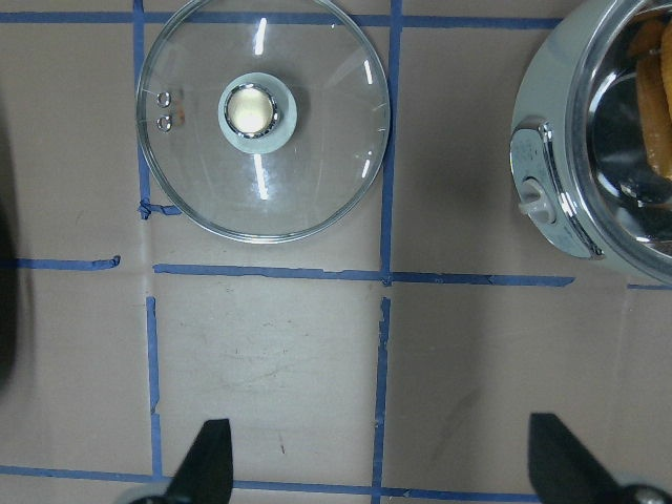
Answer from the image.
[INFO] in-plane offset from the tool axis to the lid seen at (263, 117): Left: 2.9 inches, then up: 5.7 inches.
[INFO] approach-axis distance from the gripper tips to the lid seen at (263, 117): 10.0 inches.
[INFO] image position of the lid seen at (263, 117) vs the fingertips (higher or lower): Higher.
